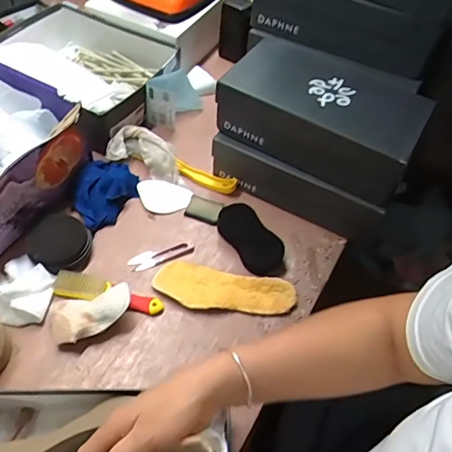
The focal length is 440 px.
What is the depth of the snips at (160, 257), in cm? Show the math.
Edge pixels: (128, 265), (192, 243)
Actual size across the view ≈ 10.8 cm
Size in the image = √((192 − 128)² + (265 − 243)²) = 68 px
Depth = focal length × actual size ÷ size in the image = 440 × 10.8 ÷ 68 = 69.9 cm
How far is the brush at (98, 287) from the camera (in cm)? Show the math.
Edge pixels: (53, 283), (164, 306)
Actual size across the view ≈ 16.4 cm
Size in the image = √((164 − 53)² + (306 − 283)²) = 113 px
Depth = focal length × actual size ÷ size in the image = 440 × 16.4 ÷ 113 = 63.9 cm
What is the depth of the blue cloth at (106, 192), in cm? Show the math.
Edge pixels: (94, 160), (94, 232)
Actual size across the view ≈ 12.0 cm
Size in the image = 232 − 160 = 72 px
Depth = focal length × actual size ÷ size in the image = 440 × 12.0 ÷ 72 = 73.3 cm
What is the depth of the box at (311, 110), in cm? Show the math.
Edge pixels: (218, 80), (406, 169)
Actual size across the view ≈ 33.3 cm
Size in the image = √((406 − 218)² + (169 − 80)²) = 208 px
Depth = focal length × actual size ÷ size in the image = 440 × 33.3 ÷ 208 = 70.4 cm
